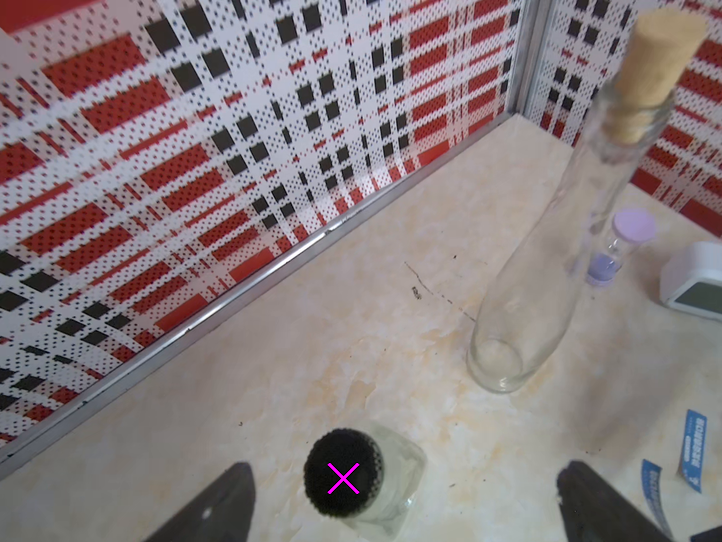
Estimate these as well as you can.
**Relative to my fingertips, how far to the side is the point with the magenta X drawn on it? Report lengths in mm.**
left: 23

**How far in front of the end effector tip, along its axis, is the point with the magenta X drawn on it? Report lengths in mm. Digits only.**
17

